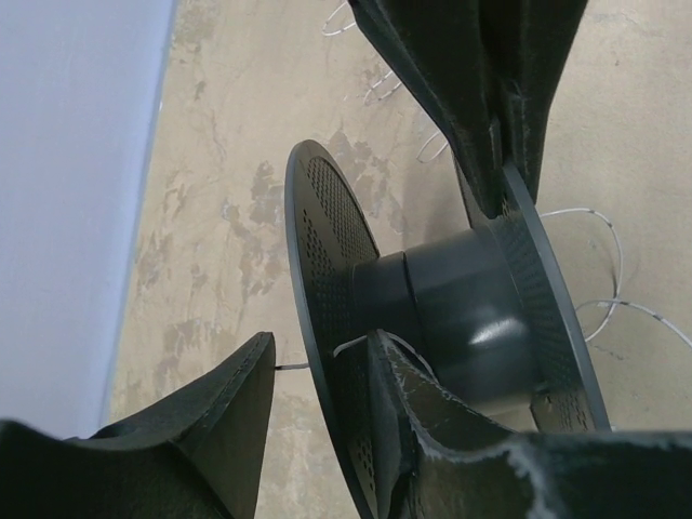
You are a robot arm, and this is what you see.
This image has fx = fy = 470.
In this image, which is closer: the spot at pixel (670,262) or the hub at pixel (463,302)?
The hub at pixel (463,302)

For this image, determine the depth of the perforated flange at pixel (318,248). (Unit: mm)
163mm

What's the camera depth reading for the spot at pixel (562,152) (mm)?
301mm

